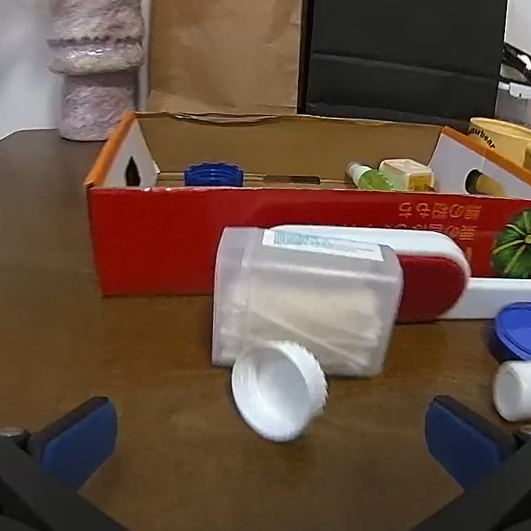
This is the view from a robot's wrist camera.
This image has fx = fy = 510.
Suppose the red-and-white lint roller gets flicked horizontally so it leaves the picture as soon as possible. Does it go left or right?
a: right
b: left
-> a
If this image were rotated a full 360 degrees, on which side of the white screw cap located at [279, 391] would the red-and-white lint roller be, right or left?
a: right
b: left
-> a
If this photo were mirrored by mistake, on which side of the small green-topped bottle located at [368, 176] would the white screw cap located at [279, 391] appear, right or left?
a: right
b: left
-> a
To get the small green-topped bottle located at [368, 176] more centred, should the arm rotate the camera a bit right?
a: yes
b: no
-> a
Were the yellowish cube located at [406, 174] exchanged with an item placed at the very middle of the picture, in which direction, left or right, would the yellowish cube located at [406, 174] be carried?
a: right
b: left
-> b
